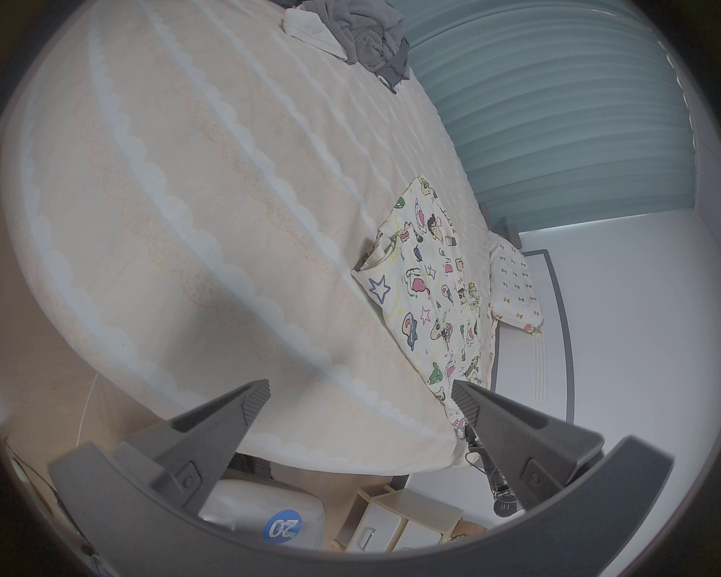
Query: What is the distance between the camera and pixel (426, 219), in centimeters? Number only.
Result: 34.9
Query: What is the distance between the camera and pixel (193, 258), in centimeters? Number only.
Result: 9.2
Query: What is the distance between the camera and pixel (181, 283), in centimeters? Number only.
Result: 8.6
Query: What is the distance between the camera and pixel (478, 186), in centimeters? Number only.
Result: 129.5
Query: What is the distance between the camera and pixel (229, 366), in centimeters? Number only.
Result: 10.2
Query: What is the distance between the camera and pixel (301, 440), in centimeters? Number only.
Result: 13.0
